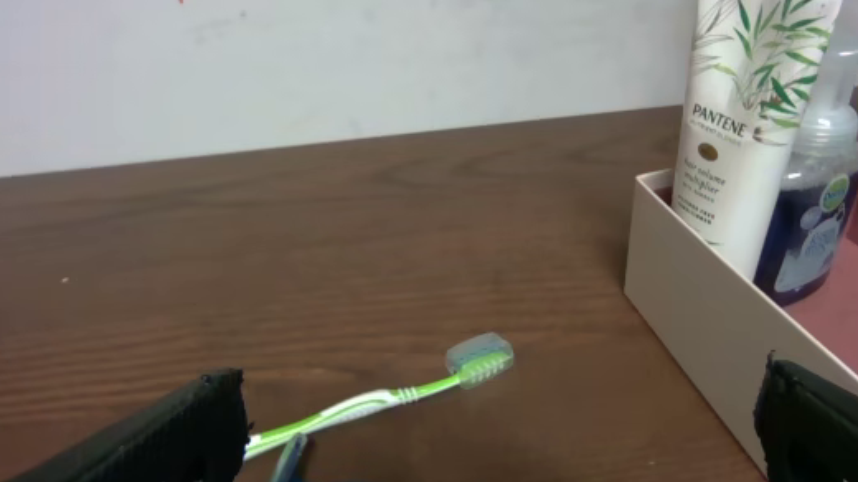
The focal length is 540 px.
(1) To centre the Pantene tube in a zoomed-in view, which direction should the view window pan, right or left?
A: right
B: left
Solution: A: right
(2) If a level laser beam moves upward across the image from its bottom, which of the bottle at column 829, row 154 or the Pantene tube does it cross first?
A: the bottle
B: the Pantene tube
Solution: A: the bottle
(3) With image rows numbered from the top starting at zero, is the row number of the Pantene tube smaller than that of the bottle at column 829, row 154?
A: no
B: yes
Solution: B: yes
(4) In a 1x2 grid whose cells are indexed by decreasing x, which cell contains the Pantene tube, column 0 or column 1?
A: column 1
B: column 0
Solution: B: column 0
(5) To slide the bottle at column 829, row 154 away from the centre of the photo, which side of it should you push on, right or left?
A: right
B: left
Solution: B: left
